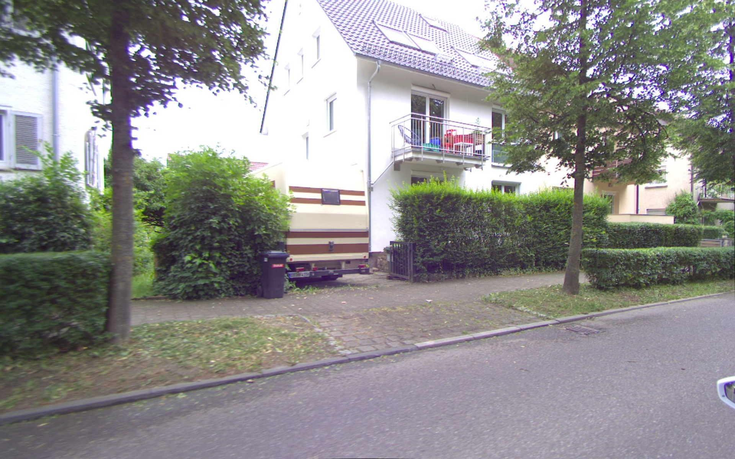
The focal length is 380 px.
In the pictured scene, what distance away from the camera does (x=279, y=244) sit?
818 centimetres

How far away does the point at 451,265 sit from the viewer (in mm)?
10849

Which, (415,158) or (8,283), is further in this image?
(415,158)

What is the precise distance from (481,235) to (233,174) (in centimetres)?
730

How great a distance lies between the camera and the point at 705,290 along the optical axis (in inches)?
381

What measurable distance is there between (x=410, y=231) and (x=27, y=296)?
306 inches

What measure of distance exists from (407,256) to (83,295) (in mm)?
7367

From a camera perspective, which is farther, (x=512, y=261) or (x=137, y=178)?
(x=137, y=178)

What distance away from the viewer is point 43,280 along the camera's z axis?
3744mm

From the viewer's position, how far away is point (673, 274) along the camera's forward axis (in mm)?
10240

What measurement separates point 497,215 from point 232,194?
7.79 meters

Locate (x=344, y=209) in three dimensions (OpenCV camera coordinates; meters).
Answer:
(-0.64, -0.56, 9.45)

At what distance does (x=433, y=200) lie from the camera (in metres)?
10.4

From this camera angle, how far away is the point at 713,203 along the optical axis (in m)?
27.8

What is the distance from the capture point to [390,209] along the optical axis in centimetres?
1298

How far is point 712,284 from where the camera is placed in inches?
408

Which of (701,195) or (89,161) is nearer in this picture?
(89,161)

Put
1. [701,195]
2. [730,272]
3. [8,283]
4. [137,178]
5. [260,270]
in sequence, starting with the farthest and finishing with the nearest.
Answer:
1. [701,195]
2. [137,178]
3. [730,272]
4. [260,270]
5. [8,283]

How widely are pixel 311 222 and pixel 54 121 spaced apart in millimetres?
6156

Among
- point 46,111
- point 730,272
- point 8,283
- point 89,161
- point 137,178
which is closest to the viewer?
point 8,283

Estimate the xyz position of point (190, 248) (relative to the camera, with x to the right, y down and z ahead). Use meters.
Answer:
(-3.48, 0.31, 7.31)

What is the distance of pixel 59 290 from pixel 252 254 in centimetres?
430

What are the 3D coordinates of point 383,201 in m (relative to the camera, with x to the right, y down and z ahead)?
(0.44, -1.03, 12.86)
